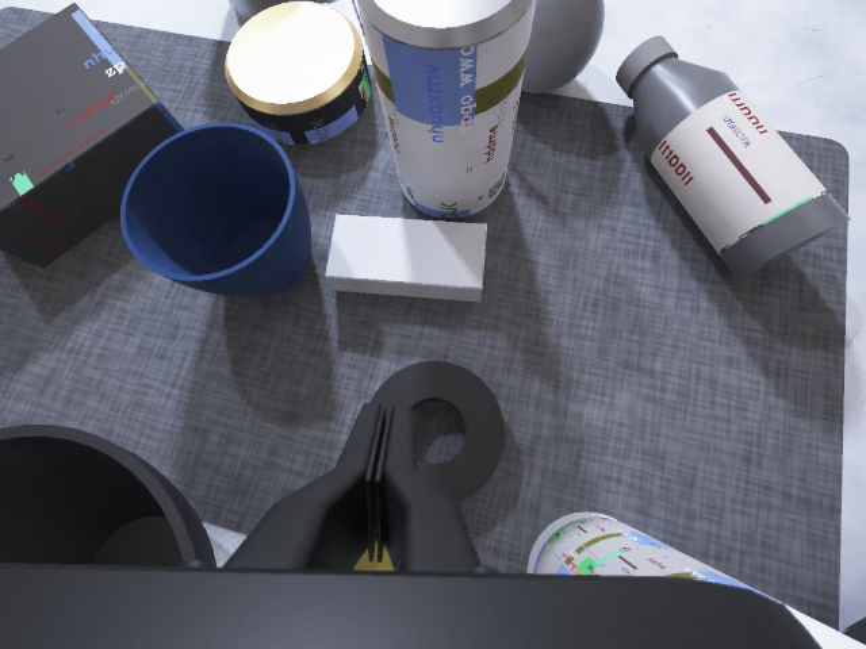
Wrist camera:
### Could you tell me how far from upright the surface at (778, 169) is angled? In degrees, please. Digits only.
86

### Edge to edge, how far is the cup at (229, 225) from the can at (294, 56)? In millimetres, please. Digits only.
40

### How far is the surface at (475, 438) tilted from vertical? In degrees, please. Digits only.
90

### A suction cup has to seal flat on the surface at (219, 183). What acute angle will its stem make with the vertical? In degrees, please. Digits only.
76

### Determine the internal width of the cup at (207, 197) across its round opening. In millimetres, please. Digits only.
77

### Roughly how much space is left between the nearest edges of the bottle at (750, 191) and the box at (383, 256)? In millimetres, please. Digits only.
101

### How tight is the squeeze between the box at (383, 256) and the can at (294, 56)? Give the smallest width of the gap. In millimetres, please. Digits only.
65

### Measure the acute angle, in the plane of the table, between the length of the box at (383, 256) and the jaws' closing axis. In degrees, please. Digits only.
5

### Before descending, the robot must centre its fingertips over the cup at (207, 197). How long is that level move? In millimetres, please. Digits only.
143

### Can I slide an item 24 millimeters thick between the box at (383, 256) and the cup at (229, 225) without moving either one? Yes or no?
No

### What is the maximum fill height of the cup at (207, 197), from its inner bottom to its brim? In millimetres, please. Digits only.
62

